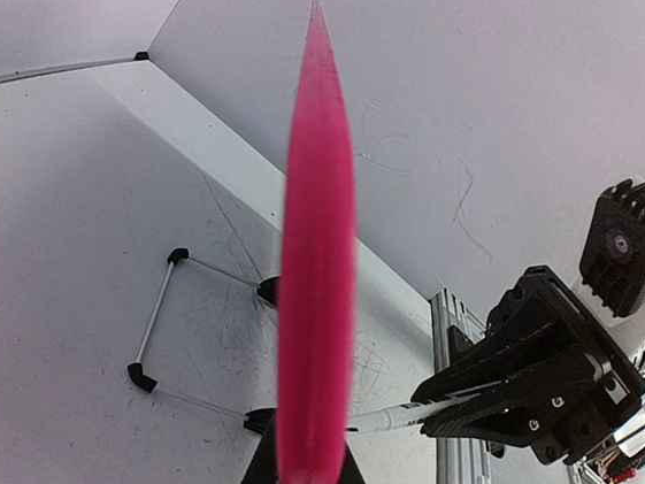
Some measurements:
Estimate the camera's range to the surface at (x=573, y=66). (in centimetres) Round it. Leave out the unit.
52
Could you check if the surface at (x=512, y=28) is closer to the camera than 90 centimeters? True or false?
True
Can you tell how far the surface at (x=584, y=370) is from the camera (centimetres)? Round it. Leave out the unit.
14
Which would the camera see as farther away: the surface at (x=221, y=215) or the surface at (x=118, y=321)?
surface at (x=221, y=215)
